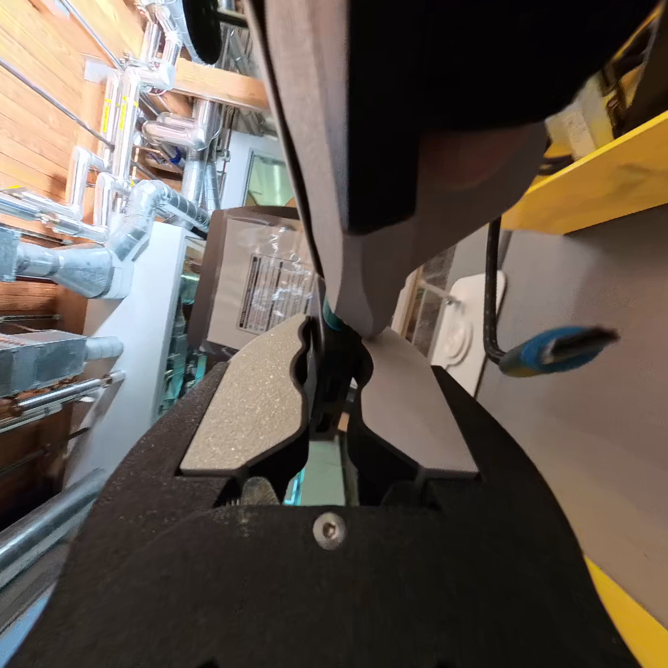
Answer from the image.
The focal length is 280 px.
Question: which is deeper the point at [9, 187] or the point at [55, 54]
Answer: the point at [55, 54]

Question: How far away does the point at [235, 382] sit from the point where this was shot?
Answer: 0.3 feet

Question: From this vantage point, how far off is the point at [662, 280]?
Answer: 0.7 feet

Question: quick check: the point at [323, 501] or the point at [280, 609] closer to cam?
Answer: the point at [280, 609]

